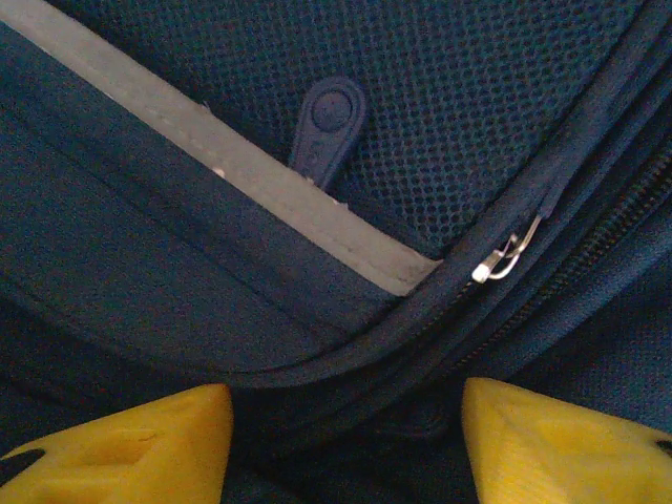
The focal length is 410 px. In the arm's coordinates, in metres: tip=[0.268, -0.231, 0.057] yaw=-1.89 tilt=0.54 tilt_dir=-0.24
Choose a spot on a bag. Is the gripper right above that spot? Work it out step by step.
Bag: pixel (234, 310)
Spot straight below the gripper: (348, 392)
Offset right in the image ≈ -0.027 m
Offset up in the image ≈ 0.021 m
Image right, in the arm's axes = (cos(yaw), sin(yaw)) = (cos(-1.89), sin(-1.89)) = (-0.314, -0.949)
Image up, in the arm's axes = (-sin(yaw), cos(yaw)) = (0.949, -0.314)
Move = offset right × image right + offset up × image up = -0.027 × (-0.314, -0.949) + 0.021 × (0.949, -0.314) = (0.028, 0.019) m
Target = tip + move = (0.268, -0.231) + (0.028, 0.019) = (0.296, -0.212) m
Distance to move = √(0.028² + 0.019²) = 0.034 m
Lined up (within 0.02 m)? 0.034 ≥ 0.02, so no
